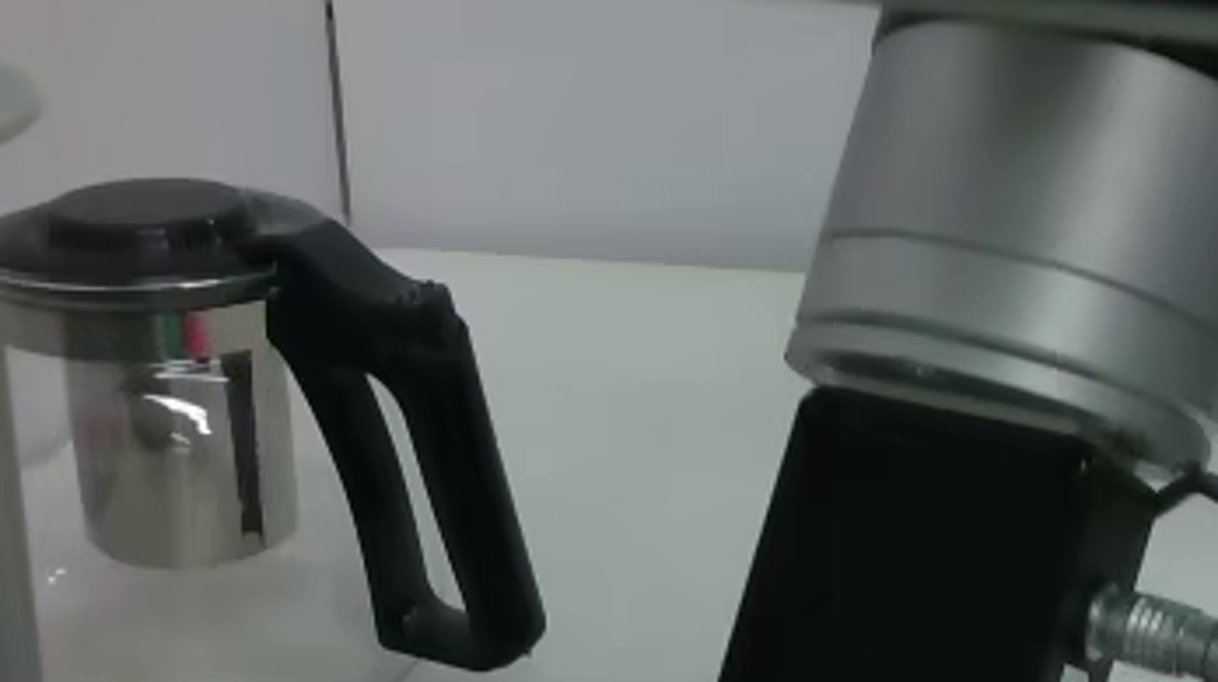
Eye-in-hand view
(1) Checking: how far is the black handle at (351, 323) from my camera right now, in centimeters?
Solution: 46.7 centimeters
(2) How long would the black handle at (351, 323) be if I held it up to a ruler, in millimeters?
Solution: 107 millimeters
